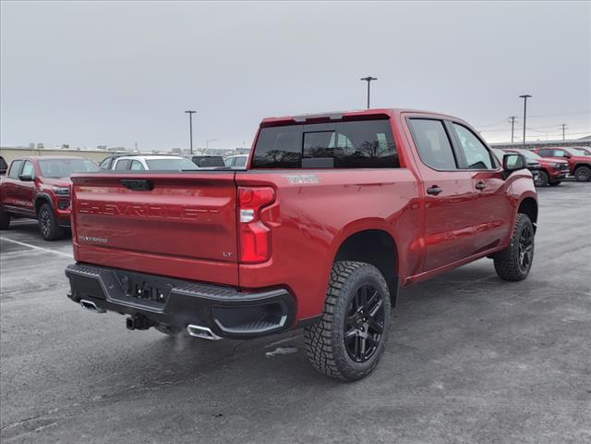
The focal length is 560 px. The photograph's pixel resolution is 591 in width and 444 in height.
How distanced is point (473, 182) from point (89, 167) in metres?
10.2

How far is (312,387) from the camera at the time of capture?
392 cm

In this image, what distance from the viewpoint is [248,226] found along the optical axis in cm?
318

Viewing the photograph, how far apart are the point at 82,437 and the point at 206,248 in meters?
1.32

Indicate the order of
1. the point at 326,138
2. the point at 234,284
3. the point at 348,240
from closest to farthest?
the point at 234,284, the point at 348,240, the point at 326,138

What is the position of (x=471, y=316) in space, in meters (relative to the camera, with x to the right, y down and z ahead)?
(1.70, 0.91, 5.44)

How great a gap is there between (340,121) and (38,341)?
132 inches

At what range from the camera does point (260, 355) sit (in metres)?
4.54

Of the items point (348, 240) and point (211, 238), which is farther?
point (348, 240)

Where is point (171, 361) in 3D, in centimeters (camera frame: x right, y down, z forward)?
(-99, 111, 450)

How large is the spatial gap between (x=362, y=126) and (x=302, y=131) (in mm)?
611

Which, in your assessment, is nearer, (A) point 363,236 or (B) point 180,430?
(B) point 180,430

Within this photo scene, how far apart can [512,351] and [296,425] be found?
6.70ft

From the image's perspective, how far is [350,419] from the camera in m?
3.42

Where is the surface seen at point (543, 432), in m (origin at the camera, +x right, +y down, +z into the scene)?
(1.41, 1.19, 3.21)

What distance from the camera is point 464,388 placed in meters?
3.79

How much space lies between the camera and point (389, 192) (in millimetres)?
4203

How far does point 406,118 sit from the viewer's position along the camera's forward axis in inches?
190

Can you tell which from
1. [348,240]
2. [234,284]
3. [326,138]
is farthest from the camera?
[326,138]

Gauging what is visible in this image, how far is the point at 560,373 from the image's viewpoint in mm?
4020

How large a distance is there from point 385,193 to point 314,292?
41.4 inches

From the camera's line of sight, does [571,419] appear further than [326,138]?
No

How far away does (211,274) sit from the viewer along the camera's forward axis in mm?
3350
